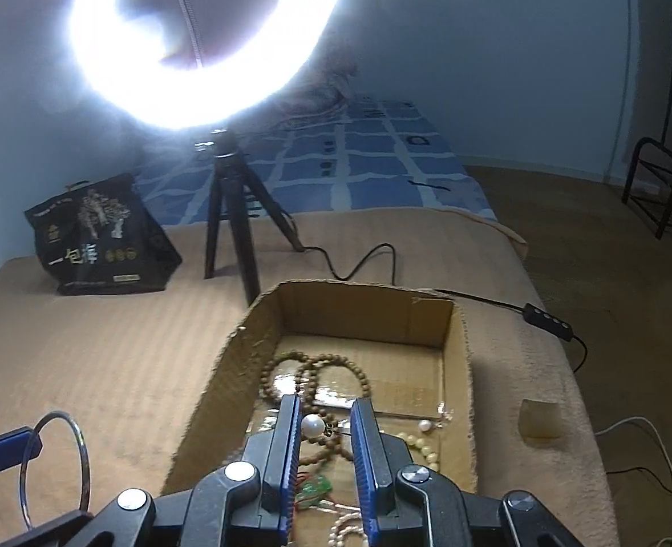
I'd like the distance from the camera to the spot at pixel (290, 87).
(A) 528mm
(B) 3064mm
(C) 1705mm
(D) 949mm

(D) 949mm

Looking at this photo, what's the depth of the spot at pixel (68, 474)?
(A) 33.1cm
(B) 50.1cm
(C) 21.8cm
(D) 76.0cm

(C) 21.8cm

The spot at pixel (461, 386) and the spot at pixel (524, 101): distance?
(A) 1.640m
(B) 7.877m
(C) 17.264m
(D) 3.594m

(A) 1.640m

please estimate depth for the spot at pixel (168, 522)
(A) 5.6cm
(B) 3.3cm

(A) 5.6cm

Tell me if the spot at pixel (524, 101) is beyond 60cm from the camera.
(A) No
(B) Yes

(B) Yes

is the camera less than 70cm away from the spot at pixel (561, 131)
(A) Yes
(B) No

(B) No

